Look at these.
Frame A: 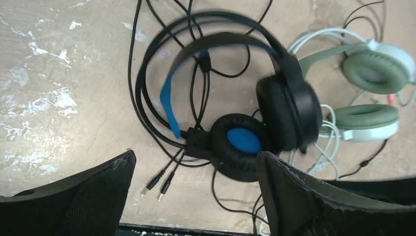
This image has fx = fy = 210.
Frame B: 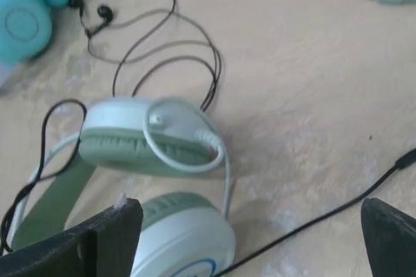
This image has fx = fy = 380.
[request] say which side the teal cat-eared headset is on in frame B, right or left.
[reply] left
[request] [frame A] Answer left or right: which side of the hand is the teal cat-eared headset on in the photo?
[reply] right
